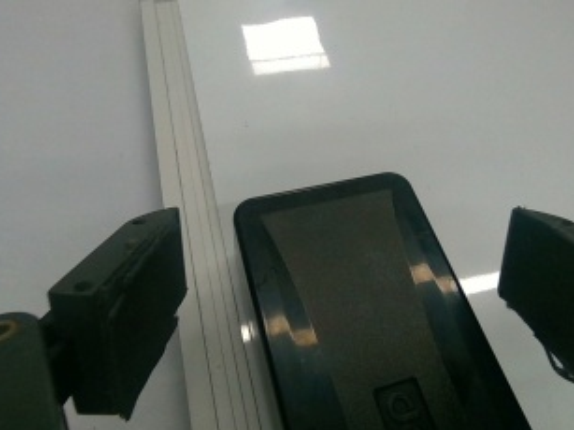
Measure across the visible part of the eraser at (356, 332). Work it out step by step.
Real size ~ 5.1 cm
Edges: (267, 355), (468, 304)
Size in pixels = sqrt((468 - 267)**2 + (355 - 304)**2) = 207 px
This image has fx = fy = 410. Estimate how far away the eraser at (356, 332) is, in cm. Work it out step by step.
Depth = focal length * real size / size in pixels = 410 * 5.1 / 207 = 10.1 cm
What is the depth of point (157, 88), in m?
0.157
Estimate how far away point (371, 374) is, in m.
0.091
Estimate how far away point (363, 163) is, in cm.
15.2
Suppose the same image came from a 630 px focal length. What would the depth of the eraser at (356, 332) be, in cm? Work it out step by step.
Depth = focal length * real size / size in pixels = 630 * 5.1 / 207 = 15.5 cm
